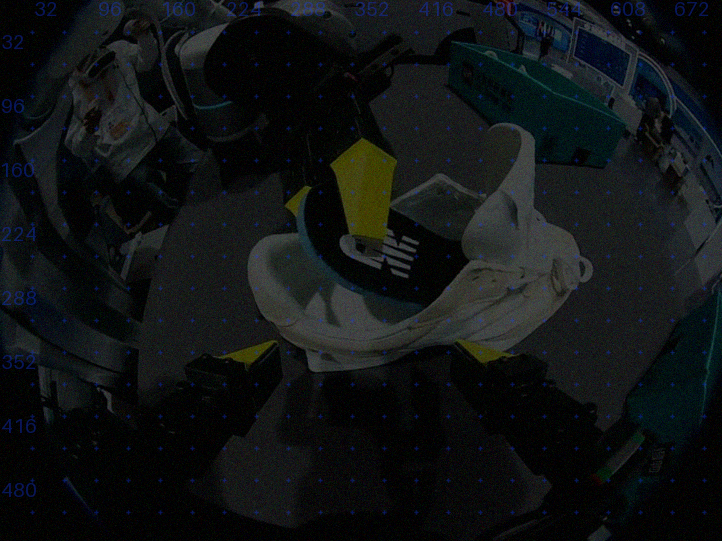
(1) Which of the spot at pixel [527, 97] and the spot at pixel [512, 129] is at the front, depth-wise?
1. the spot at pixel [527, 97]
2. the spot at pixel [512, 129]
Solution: 2
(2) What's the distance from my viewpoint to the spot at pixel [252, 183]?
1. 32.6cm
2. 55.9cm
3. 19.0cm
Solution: 1
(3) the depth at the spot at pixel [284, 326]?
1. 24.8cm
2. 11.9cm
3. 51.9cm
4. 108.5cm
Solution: 2
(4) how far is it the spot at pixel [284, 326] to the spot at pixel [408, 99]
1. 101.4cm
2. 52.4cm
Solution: 2
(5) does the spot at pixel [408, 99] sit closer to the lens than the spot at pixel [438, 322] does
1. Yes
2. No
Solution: 2
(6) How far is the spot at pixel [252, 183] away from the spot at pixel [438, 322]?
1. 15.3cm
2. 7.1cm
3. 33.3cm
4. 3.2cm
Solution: 3
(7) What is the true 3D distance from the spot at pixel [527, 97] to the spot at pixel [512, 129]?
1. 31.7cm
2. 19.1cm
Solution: 1
